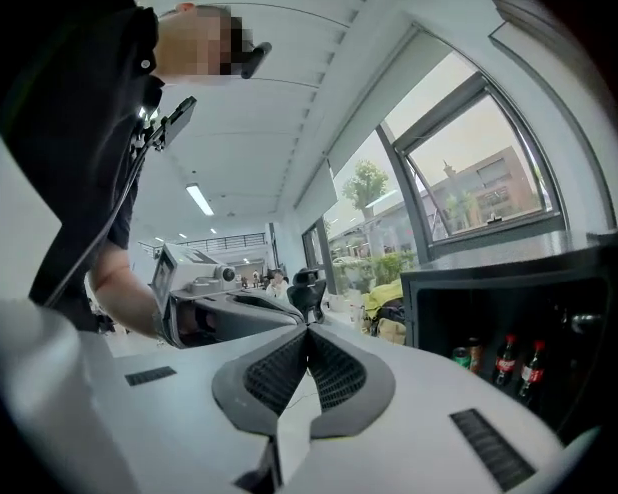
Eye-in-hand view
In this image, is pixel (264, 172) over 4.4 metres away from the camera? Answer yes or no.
no
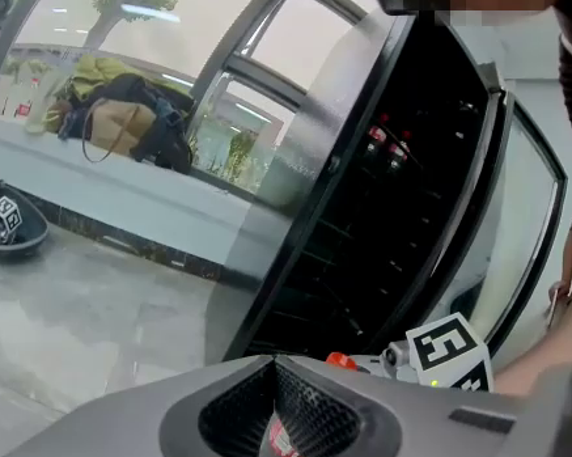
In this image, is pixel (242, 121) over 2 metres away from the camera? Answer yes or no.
no
